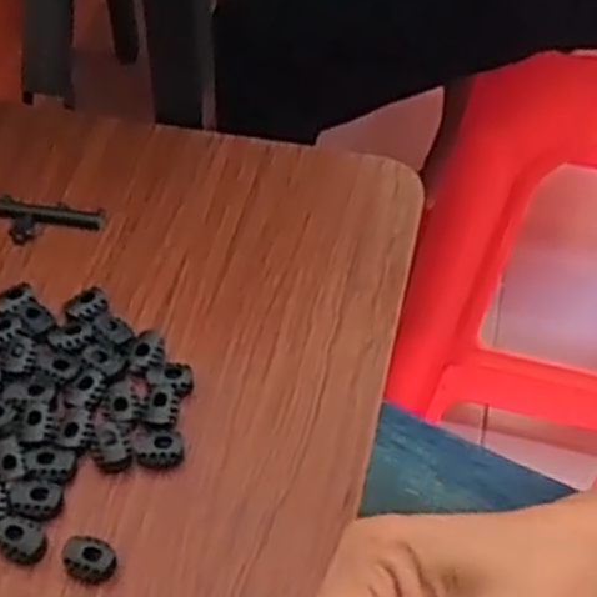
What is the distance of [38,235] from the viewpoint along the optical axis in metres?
0.49

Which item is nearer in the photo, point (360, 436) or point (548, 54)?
point (360, 436)

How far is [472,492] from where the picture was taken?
52.1 cm

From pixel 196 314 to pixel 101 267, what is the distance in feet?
0.19

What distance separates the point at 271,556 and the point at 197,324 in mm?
132

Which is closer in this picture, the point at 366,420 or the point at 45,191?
the point at 366,420

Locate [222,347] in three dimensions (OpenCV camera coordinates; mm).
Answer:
(-37, 25, 458)

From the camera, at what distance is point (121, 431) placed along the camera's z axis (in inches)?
16.20

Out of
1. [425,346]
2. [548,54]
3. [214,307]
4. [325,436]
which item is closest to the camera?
[325,436]

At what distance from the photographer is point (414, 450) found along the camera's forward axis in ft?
1.75

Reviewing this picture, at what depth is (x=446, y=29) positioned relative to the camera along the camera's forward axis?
2.371 feet

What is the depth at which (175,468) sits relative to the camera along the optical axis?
0.41m

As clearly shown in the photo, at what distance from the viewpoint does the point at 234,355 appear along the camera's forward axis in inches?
17.92

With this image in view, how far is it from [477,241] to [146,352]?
0.48 metres

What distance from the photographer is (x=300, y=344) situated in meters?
0.46

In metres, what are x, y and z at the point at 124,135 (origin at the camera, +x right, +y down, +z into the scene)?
(-0.102, -0.094, 0.552)

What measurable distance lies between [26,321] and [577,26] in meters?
0.43

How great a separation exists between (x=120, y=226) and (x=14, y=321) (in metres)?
0.09

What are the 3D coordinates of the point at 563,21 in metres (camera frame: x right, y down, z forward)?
(0.175, -0.182, 0.668)

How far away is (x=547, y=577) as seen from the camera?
0.28 m

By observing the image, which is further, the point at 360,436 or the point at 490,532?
the point at 360,436

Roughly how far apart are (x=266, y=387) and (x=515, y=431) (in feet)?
2.05

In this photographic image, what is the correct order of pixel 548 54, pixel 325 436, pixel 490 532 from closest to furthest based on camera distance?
pixel 490 532 < pixel 325 436 < pixel 548 54
